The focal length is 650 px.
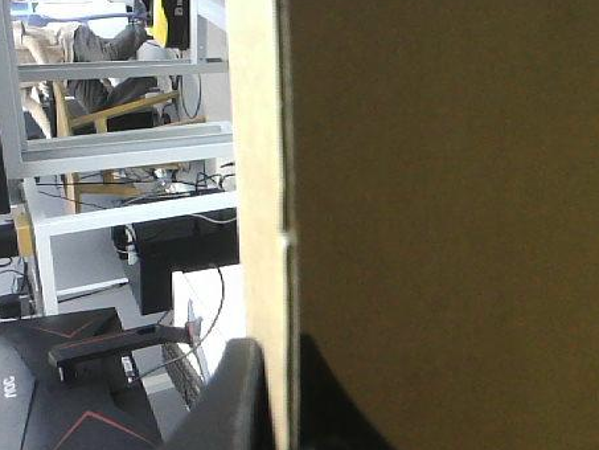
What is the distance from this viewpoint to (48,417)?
153.0cm

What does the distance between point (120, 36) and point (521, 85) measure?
3509mm

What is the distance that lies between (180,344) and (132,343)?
0.268 meters

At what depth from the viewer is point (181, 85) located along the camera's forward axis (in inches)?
132.03

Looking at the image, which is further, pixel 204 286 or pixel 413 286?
pixel 204 286

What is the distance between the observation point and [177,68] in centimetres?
278.9

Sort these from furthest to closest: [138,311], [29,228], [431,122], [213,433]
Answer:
[138,311]
[29,228]
[431,122]
[213,433]

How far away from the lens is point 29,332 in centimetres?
177.6

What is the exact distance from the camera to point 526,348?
0.146 m

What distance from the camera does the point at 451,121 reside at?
0.123m

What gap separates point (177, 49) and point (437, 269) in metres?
2.928

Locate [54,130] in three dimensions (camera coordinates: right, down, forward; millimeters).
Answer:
(-1244, -482, 3270)

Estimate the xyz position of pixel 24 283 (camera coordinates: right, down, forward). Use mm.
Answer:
(-1000, 214, 2348)

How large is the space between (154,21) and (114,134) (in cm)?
82.8

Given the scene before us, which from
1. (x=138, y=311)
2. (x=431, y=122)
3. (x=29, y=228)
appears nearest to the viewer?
(x=431, y=122)

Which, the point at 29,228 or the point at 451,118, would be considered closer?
the point at 451,118

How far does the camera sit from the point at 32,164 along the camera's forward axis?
175.6 cm

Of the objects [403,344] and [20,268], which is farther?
[20,268]

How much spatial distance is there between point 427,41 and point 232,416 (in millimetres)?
72

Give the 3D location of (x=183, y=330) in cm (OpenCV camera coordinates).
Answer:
(-31.9, 28.8, 178.5)

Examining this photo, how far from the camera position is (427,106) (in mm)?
121

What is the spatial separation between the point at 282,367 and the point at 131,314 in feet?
8.577

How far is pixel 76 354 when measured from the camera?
158.8 centimetres
